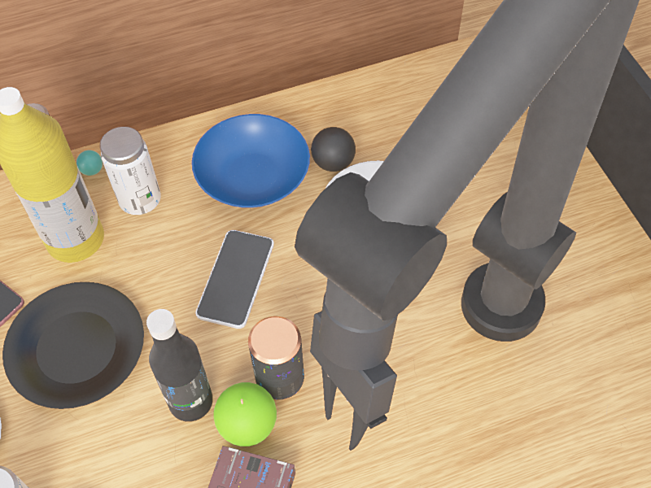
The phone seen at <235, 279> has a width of 7 centimeters.
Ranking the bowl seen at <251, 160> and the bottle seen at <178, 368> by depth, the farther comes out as the bowl.
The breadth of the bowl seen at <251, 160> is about 18 centimeters.
